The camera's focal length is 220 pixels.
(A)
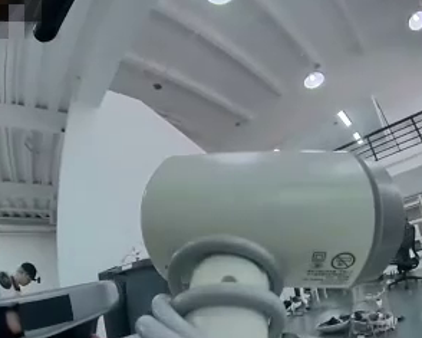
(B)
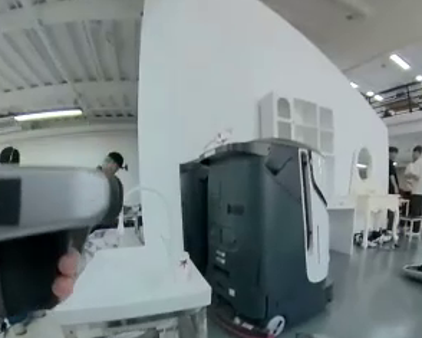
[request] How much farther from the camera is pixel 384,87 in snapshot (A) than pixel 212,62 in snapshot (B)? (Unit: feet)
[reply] 8.2ft
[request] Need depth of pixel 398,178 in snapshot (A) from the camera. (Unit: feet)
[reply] 13.8ft
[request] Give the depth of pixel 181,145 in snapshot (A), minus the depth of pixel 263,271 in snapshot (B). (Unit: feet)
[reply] 8.3ft
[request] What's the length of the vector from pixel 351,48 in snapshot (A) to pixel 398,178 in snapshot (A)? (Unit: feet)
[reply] 11.9ft
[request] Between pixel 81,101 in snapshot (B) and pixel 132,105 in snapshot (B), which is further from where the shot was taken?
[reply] Pixel 132,105 in snapshot (B)
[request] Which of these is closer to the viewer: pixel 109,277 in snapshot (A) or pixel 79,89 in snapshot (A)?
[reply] Pixel 109,277 in snapshot (A)
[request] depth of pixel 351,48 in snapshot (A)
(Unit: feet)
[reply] 16.5ft
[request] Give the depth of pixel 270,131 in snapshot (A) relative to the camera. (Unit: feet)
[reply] 23.2ft
